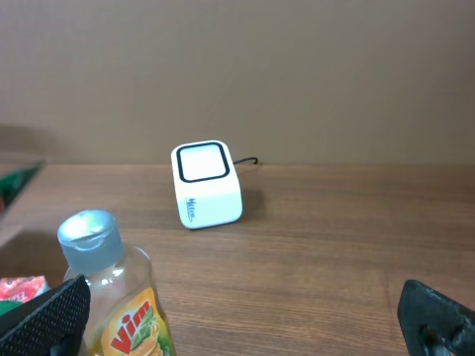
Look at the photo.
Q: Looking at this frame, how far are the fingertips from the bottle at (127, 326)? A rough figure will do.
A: 5 in
